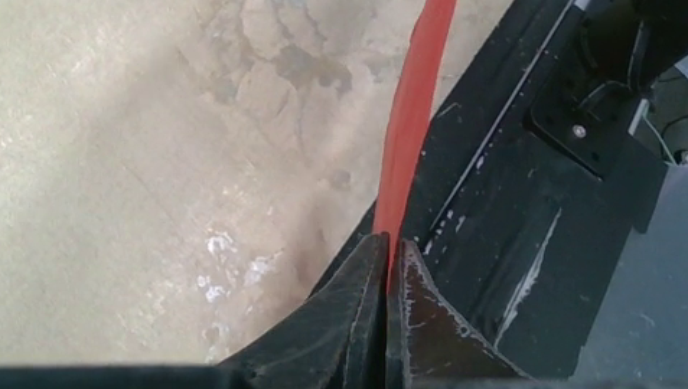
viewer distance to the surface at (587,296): 37.0 cm.
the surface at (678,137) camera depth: 43.5 cm.
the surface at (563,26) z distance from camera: 45.0 cm.
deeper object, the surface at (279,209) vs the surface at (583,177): The surface at (583,177).
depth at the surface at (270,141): 35.3 cm.
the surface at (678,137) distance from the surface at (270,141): 30.1 cm.
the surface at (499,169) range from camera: 38.8 cm.
